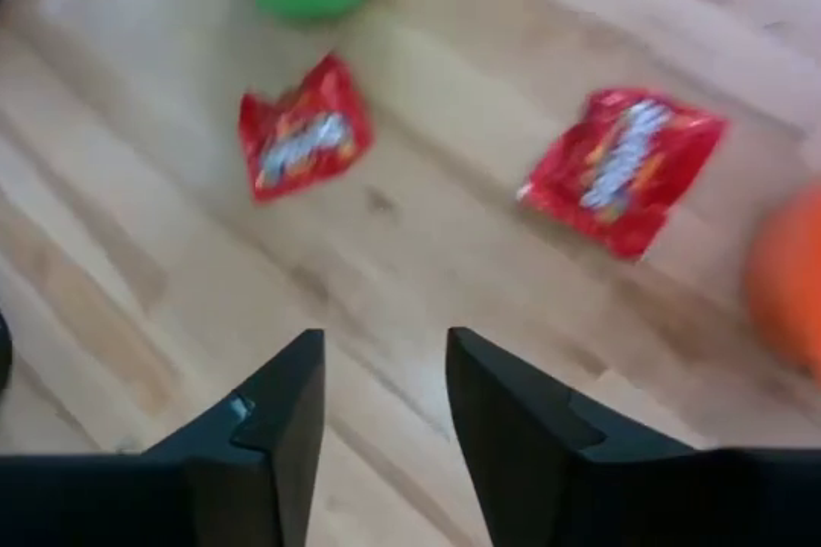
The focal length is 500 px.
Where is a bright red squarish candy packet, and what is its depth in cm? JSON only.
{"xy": [618, 169], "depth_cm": 24.8}
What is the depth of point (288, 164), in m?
0.31
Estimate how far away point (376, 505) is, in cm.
29.1
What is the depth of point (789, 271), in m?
0.19
